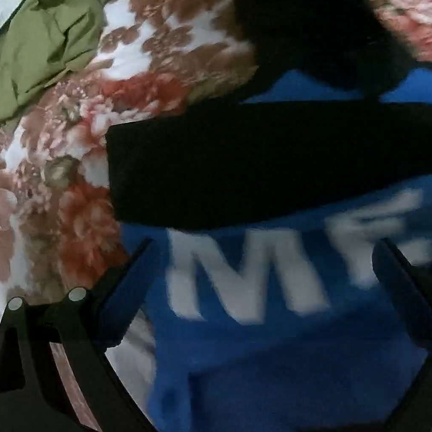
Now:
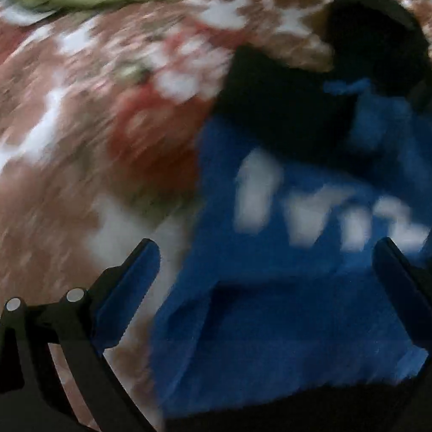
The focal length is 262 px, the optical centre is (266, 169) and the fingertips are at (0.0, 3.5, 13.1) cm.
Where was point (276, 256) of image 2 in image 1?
[246, 330]
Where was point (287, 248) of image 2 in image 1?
[254, 321]
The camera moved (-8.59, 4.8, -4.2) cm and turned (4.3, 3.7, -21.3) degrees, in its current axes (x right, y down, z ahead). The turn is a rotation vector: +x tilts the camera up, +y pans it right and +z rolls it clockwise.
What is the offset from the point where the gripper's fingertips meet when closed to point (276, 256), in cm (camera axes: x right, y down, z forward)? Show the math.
In image 1: (246, 330)
Lens distortion: too large to triangulate
Depth by eye ≈ 18.0 cm
Right of the camera ≈ 0.7 cm
Down from the camera ≈ 6.2 cm
From the fingertips = (right, down, depth) − fingertips = (0.7, 6.2, 18.0) − (0.0, 3.5, 13.1) = (0.7, 2.7, 4.9) cm
If I closed now, would that point be between the fingertips? no
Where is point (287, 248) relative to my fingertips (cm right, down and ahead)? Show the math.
In image 1: (254, 321)
Lens distortion: too large to triangulate
Depth by eye ≈ 18.3 cm
Right of the camera ≈ 1.5 cm
Down from the camera ≈ 5.7 cm
From the fingertips = (right, down, depth) − fingertips = (1.5, 5.7, 18.3) − (0.0, 3.5, 13.1) = (1.5, 2.2, 5.2) cm
If I closed now, would that point be between the fingertips? no
